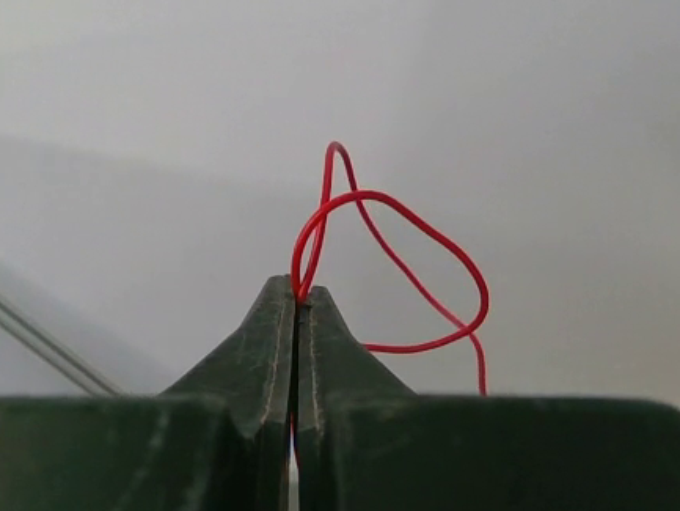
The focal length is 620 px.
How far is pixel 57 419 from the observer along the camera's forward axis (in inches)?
1.33

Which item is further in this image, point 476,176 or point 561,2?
point 476,176

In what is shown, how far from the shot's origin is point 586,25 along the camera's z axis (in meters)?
0.422

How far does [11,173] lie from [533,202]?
22.81 inches

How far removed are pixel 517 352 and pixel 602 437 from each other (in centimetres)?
66.6

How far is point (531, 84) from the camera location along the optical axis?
0.461m

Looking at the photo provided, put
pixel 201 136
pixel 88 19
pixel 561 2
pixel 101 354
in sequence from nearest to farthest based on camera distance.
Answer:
pixel 561 2 < pixel 88 19 < pixel 201 136 < pixel 101 354

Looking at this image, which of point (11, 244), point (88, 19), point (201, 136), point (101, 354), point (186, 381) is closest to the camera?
point (186, 381)

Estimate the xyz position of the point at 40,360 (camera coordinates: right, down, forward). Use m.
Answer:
(-0.467, 0.164, 0.940)

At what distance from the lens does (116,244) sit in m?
0.735

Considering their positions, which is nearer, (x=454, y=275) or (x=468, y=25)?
(x=468, y=25)

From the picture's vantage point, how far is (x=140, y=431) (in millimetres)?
34

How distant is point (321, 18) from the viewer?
467mm

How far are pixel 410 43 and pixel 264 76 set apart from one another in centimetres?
13.0

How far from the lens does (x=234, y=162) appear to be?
59.5 centimetres

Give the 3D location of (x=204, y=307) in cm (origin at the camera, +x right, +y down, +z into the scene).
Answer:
(-17.1, 6.5, 77.4)

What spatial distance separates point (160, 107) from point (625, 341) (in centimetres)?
50.4

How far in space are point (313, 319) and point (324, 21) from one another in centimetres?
40.2

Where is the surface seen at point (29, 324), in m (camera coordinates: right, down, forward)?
(-0.477, 0.106, 0.923)

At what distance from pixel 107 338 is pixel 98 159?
34.8 cm

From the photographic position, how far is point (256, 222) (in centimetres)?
64.3

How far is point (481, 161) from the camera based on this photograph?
20.44 inches
